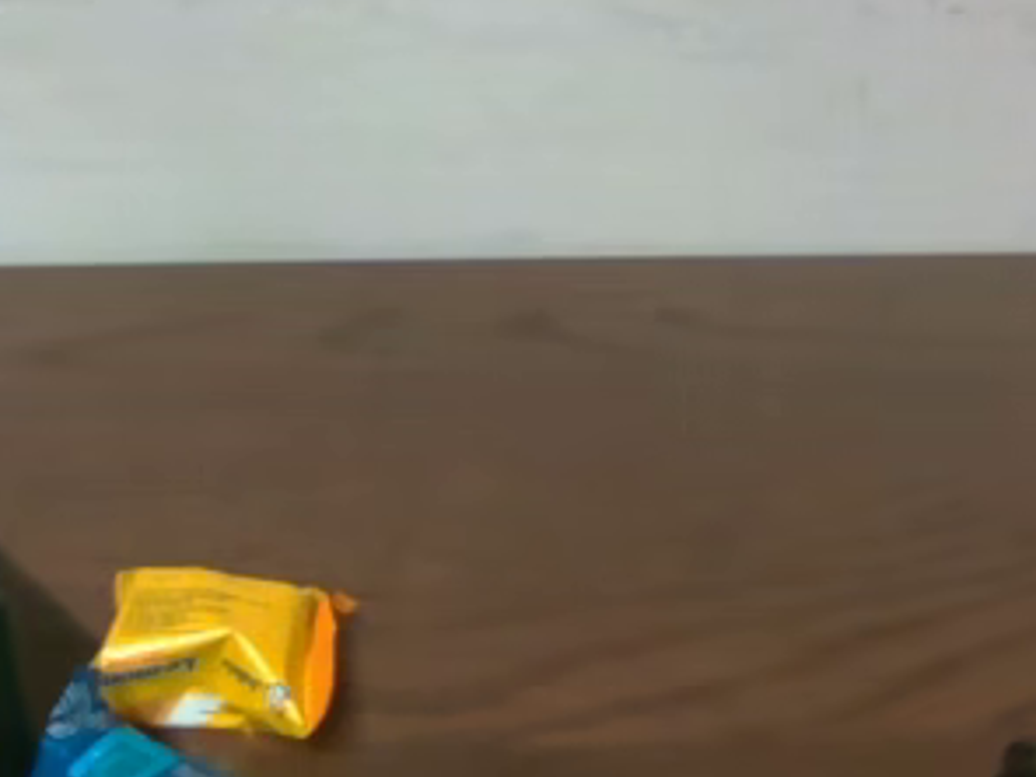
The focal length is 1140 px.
Operator: What gripper opening do I need for the yellow packet?
Robot: 4.3 centimeters
Operator: what length is the yellow packet
Robot: 6.2 centimeters
